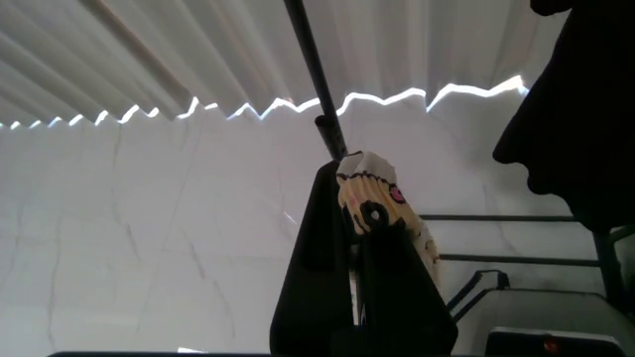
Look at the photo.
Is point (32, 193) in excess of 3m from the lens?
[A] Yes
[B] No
B
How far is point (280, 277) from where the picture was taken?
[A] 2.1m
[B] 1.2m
B
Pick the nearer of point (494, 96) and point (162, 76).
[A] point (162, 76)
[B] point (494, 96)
B
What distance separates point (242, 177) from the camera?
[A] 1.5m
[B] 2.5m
A
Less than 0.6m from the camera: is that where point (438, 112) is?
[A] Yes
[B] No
B
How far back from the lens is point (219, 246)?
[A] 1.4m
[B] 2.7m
A
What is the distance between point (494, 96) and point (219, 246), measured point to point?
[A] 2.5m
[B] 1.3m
B
